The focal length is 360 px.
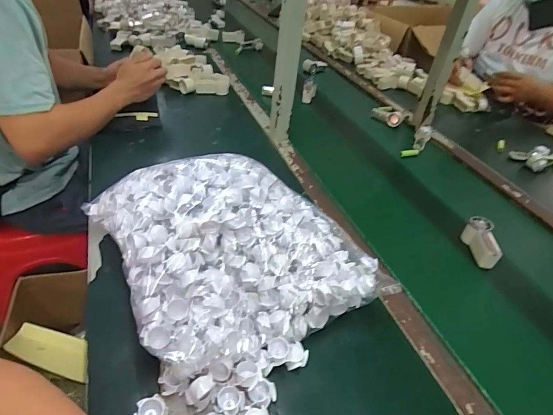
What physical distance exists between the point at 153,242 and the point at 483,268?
0.537 m

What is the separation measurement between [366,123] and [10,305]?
1.066 meters

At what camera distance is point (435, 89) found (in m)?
0.906

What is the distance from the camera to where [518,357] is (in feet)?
1.949

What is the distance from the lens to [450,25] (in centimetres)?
79.7

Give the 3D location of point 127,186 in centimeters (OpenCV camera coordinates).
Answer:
(-21.8, -3.1, 52.3)

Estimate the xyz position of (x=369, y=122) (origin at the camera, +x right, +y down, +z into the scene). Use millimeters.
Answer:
(270, -247, 1038)

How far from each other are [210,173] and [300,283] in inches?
8.02

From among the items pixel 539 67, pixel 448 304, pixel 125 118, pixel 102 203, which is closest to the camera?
pixel 102 203

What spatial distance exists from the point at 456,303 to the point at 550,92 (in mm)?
880

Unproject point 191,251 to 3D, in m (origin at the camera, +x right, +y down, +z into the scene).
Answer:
(-0.108, 0.056, 0.451)

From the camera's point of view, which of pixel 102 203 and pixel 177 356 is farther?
pixel 102 203

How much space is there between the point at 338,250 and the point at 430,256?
25.0 cm

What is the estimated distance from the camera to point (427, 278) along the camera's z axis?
63.6cm

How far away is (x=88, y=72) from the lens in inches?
37.07

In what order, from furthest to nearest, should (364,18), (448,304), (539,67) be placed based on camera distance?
1. (364,18)
2. (539,67)
3. (448,304)

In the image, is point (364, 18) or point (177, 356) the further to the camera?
point (364, 18)

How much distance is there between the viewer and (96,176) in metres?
0.703

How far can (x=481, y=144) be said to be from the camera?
114.4cm

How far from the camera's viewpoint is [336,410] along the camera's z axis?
41.4 centimetres

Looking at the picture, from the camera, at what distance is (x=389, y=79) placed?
116.6 centimetres

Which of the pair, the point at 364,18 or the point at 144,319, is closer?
the point at 144,319

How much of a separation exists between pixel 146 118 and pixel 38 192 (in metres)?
0.300
